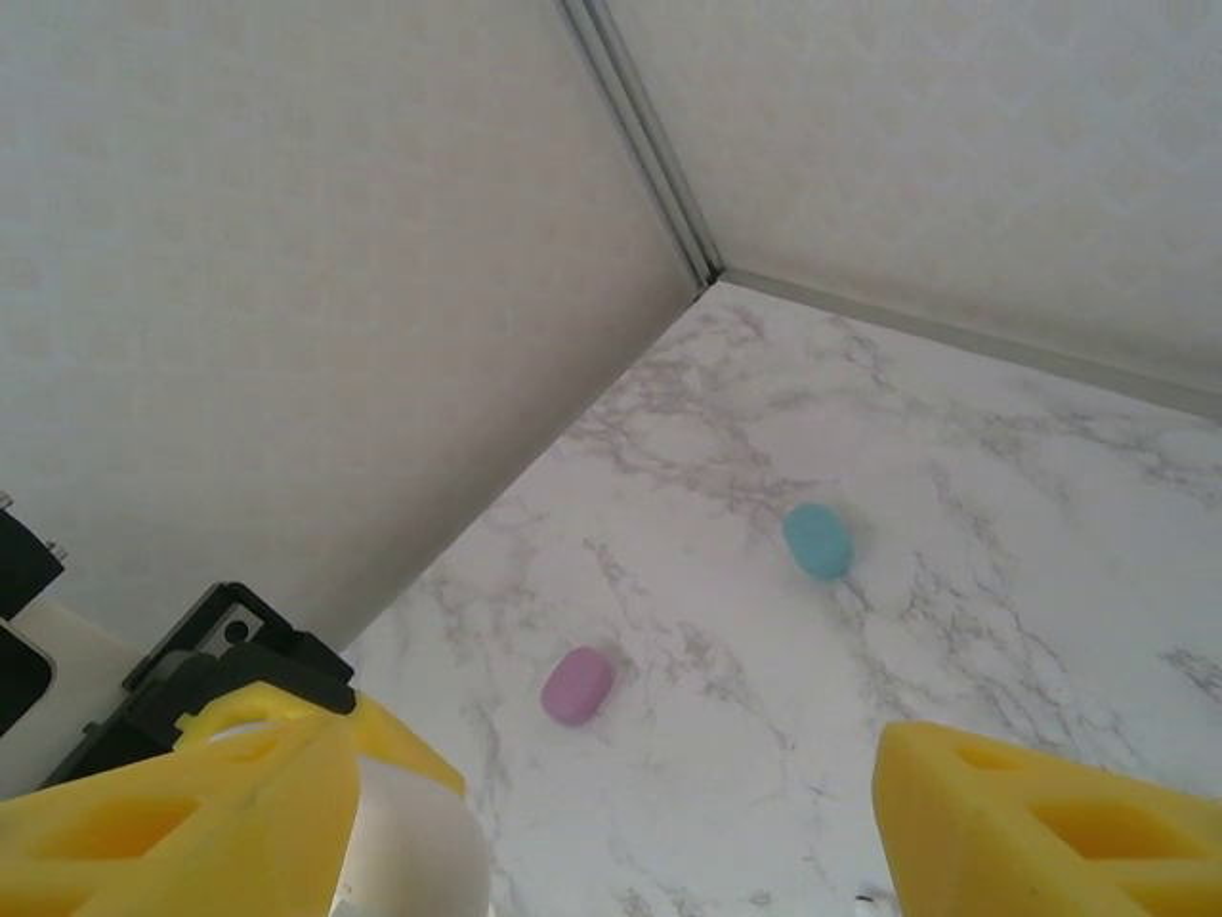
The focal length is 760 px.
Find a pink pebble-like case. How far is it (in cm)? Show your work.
Location: (577, 684)
Opposite edges: (556, 719), (600, 652)
Size in the image = √((600 - 556)² + (719 - 652)²) = 80 px
Physical size ≈ 5.9 cm
Distance = focal length · physical size / size in the image = 760 · 5.9 / 80 = 56.0 cm
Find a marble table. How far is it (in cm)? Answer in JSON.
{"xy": [993, 478], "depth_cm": 54.6}
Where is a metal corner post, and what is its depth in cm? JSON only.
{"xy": [640, 134], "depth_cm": 78.5}
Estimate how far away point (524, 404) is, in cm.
85.1
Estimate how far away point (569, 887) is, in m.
0.50
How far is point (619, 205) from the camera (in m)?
0.83
